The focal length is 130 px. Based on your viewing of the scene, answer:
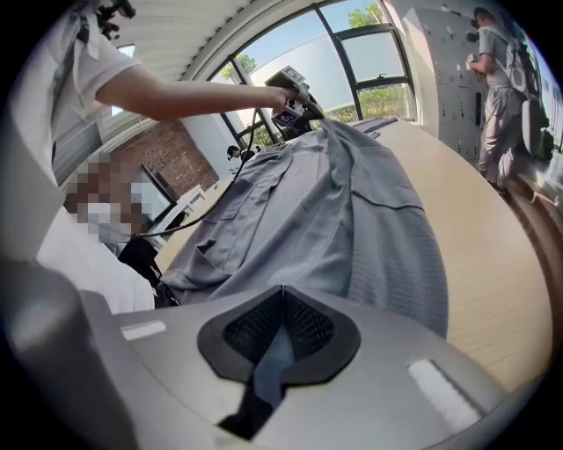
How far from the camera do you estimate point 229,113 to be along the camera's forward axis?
229.3 centimetres

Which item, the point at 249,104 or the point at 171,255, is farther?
the point at 171,255

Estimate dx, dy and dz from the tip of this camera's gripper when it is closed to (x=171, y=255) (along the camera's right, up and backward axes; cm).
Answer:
(-39.8, -6.4, -27.3)

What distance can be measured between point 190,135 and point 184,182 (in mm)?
1292

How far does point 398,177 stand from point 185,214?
10.433 feet

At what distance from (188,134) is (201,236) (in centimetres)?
399.7

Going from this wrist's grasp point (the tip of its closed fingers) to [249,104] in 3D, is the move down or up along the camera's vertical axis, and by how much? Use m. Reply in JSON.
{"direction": "up", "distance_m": 0.344}

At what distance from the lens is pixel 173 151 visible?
239.1 cm

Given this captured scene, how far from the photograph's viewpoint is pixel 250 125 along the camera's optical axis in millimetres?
2404

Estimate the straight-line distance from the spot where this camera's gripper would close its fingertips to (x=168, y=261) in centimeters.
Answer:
48.4

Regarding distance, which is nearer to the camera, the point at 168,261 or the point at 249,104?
the point at 249,104

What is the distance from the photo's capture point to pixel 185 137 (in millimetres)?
2557

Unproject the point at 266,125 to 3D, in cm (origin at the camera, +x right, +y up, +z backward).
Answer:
(-36.9, 192.9, -226.2)

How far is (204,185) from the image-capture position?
317.2cm

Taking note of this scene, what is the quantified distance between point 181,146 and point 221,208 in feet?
12.18

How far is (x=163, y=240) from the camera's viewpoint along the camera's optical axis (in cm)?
101.6

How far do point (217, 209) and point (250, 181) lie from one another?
0.14 m

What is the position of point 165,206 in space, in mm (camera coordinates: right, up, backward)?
(-1021, 134, -899)

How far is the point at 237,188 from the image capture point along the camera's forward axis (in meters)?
0.41

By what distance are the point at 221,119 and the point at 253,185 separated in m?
3.17

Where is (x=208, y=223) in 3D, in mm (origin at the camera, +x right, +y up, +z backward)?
(-230, -3, -360)

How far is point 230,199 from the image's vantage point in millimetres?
400

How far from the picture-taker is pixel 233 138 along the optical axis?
8.734 ft
